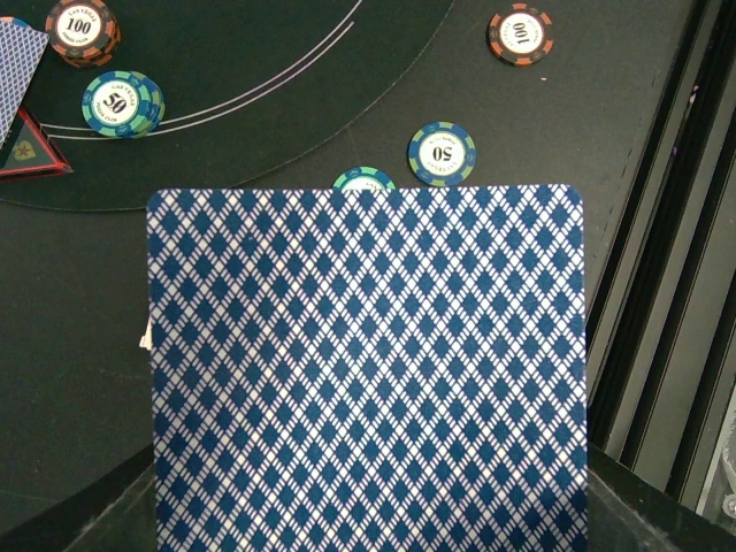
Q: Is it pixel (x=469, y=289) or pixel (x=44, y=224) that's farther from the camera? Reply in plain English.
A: Farther: pixel (x=44, y=224)
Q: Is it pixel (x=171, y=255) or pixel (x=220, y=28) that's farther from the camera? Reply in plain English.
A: Farther: pixel (x=220, y=28)
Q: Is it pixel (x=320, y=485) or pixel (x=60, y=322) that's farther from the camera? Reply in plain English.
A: Farther: pixel (x=60, y=322)
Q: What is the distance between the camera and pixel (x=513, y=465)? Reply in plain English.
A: That's 6.4 centimeters.
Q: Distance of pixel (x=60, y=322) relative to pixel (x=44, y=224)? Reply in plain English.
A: Best guess: 6.0 centimeters.
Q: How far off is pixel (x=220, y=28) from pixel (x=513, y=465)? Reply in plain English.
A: 30.4 centimeters or so.
